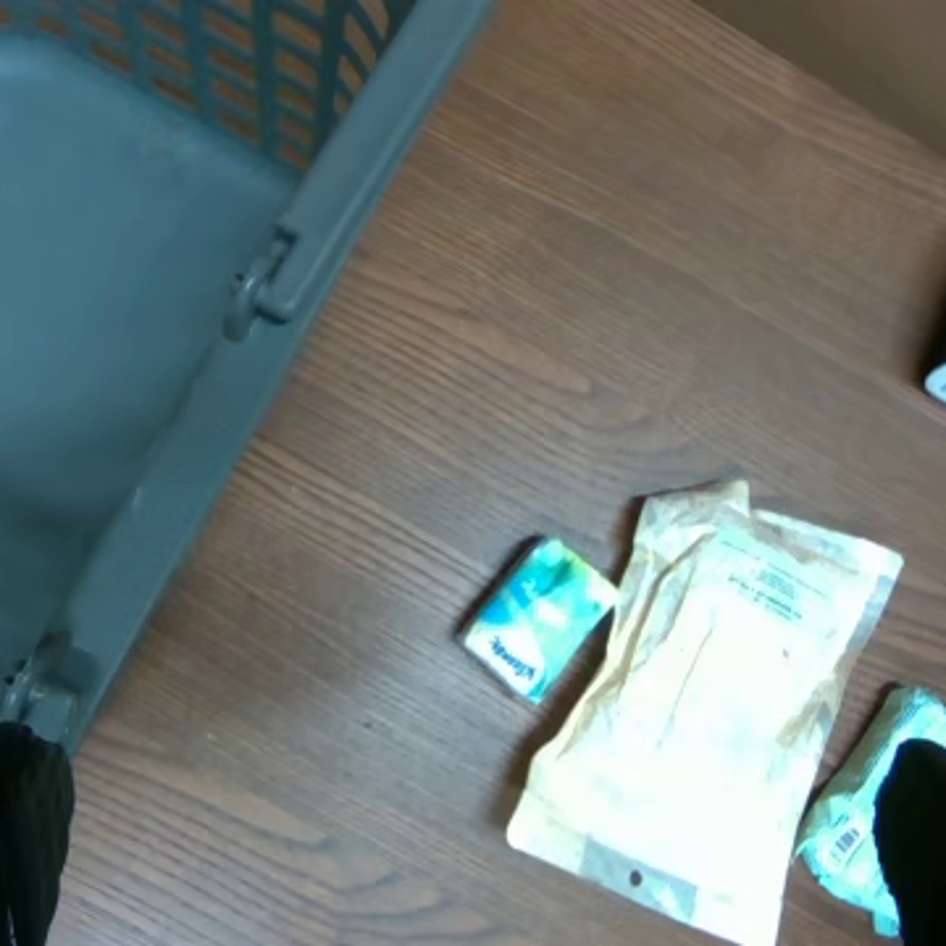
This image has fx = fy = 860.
The small teal packet at column 550, row 603 lies ahead of the gripper tips, along the gripper axis, by 29.6 centimetres.
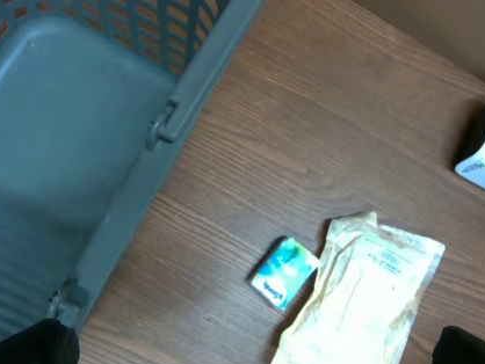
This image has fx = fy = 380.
The beige pouch at column 344, row 341 lies ahead of the gripper tips, along the gripper axis, by 25.4 centimetres.
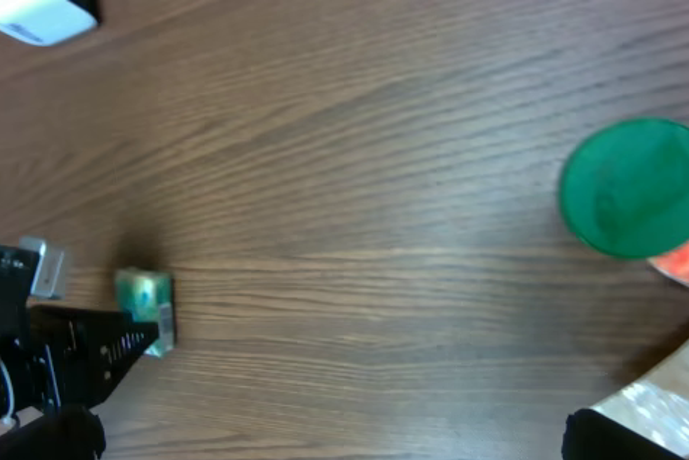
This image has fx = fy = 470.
The teal packet at column 142, row 285 lies ahead of the gripper tips, along the gripper axis, by 30.0 centimetres.
